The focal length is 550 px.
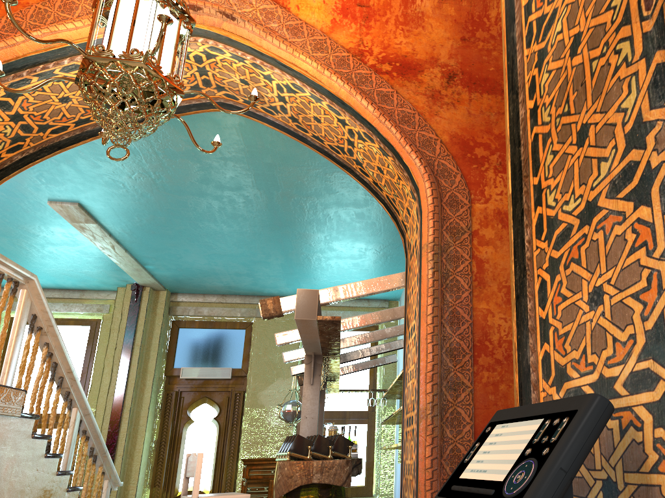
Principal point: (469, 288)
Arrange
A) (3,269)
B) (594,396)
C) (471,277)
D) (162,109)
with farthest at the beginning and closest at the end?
(3,269)
(471,277)
(162,109)
(594,396)

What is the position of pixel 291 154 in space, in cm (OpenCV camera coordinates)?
(-193, -146, 604)

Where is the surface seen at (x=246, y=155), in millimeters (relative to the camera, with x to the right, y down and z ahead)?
(-2422, -1451, 6041)

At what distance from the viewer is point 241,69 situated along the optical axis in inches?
177

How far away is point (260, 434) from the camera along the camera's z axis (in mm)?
10536

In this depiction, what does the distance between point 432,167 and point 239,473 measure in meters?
8.48

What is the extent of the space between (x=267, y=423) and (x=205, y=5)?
829 cm

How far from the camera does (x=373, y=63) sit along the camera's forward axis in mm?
4308

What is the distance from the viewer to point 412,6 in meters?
4.35

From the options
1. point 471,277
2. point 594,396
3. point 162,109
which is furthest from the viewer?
point 471,277

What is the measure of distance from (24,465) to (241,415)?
5.18m

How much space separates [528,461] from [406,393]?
140 inches

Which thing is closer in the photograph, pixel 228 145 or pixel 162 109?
pixel 162 109

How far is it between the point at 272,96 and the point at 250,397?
7.47 meters

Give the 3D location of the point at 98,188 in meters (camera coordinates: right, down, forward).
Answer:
(-4.45, -1.21, 6.66)

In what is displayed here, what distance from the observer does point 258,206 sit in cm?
726

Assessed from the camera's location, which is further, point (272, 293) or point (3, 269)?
point (272, 293)

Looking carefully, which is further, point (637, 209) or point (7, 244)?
point (7, 244)

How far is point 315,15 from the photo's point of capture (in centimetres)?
424

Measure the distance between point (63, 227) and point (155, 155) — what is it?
115 inches

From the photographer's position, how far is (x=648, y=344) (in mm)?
960

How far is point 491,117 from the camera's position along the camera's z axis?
4400 millimetres

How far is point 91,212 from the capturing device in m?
7.30
